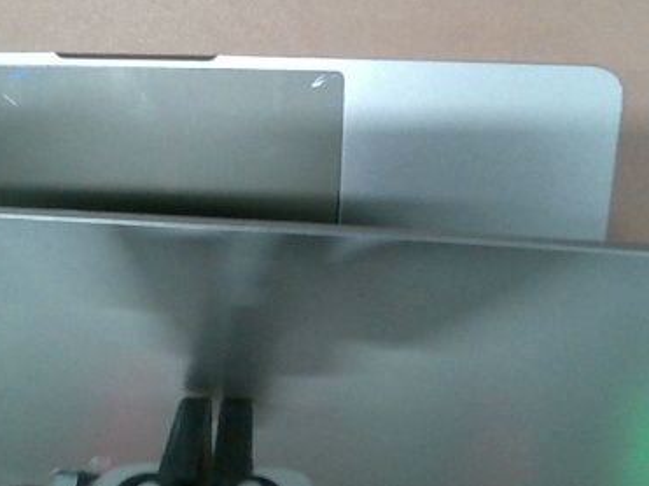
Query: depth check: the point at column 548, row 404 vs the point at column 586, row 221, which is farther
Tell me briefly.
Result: The point at column 586, row 221, I'd say.
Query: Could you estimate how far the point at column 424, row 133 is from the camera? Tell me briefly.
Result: Roughly 21.6cm.
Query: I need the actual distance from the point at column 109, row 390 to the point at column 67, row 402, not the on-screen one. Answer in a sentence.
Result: I'd say 1.2cm.
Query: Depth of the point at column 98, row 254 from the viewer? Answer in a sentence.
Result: The depth is 13.8cm.
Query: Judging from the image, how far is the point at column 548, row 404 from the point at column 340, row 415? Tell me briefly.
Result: Roughly 4.5cm.
